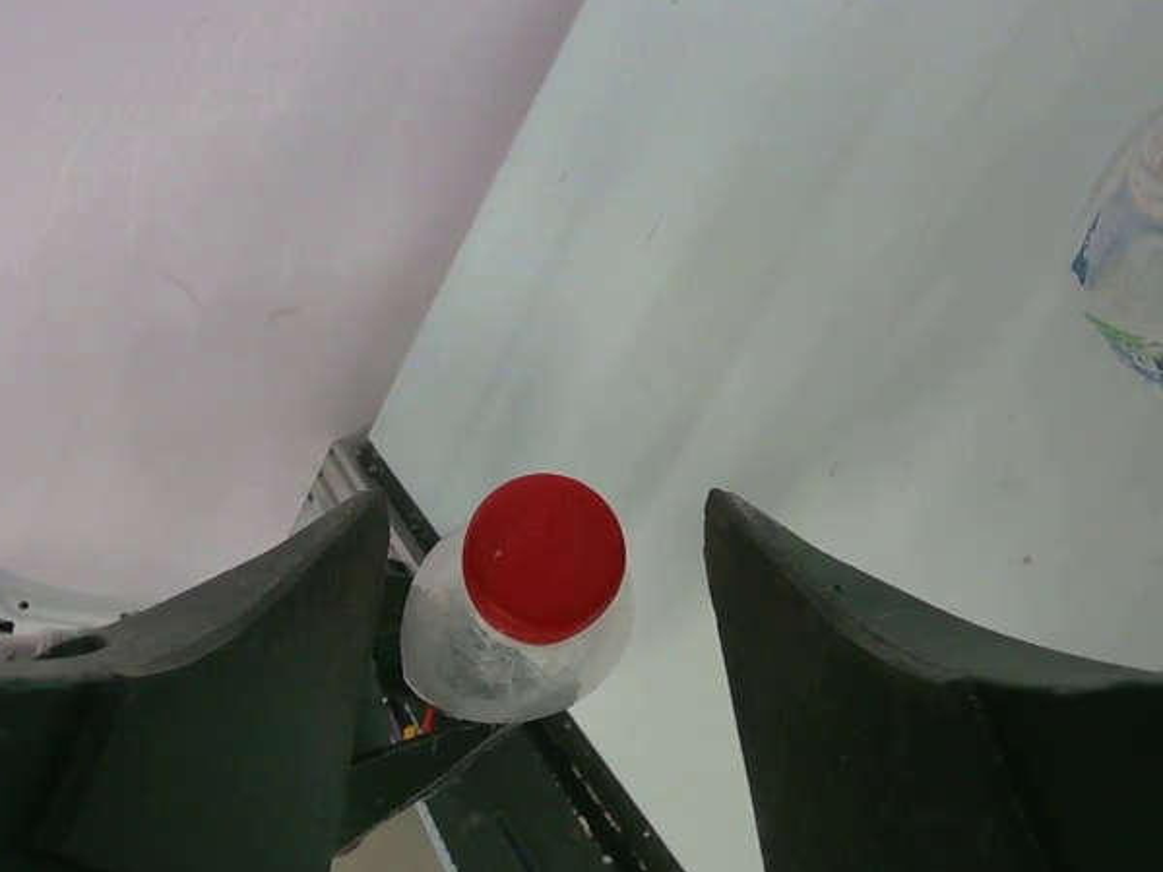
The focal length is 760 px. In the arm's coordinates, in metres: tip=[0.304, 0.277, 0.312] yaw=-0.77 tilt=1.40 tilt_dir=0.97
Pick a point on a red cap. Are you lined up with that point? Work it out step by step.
Red cap: at (543, 559)
Where the gripper would land, going straight down: (554, 508)
Error right in the image ≈ -0.004 m
Error up in the image ≈ -0.009 m
Image right, in the arm's axes = (cos(yaw), sin(yaw)) = (cos(-0.77), sin(-0.77)) = (0.718, -0.696)
Image up, in the arm's axes = (-sin(yaw), cos(yaw)) = (0.696, 0.718)
Move = error right × image right + error up × image up = -0.004 × (0.718, -0.696) + (-0.009) × (0.696, 0.718) = (-0.009, -0.004) m
Goal = tip + move = (0.304, 0.277) + (-0.009, -0.004) = (0.295, 0.273) m
Length of the move = √((-0.009)² + (-0.004)²) = 0.010 m
Lined up (within 0.02 m)? 0.010 < 0.02, so yes
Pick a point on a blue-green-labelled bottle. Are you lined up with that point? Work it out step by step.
Blue-green-labelled bottle: at (1129, 241)
Where the gripper would land, going straight down: (554, 508)
Error right in the image ≈ 0.094 m
Error up in the image ≈ 0.109 m
Image right, in the arm's axes = (cos(yaw), sin(yaw)) = (cos(-0.77), sin(-0.77)) = (0.718, -0.696)
Image up, in the arm's axes = (-sin(yaw), cos(yaw)) = (0.696, 0.718)
Move = error right × image right + error up × image up = 0.094 × (0.718, -0.696) + 0.109 × (0.696, 0.718) = (0.143, 0.013) m
Goal = tip + move = (0.304, 0.277) + (0.143, 0.013) = (0.447, 0.290) m
Length of the move = √(0.143² + 0.013²) = 0.144 m
Lined up (within 0.02 m)? 0.144 ≥ 0.02, so no
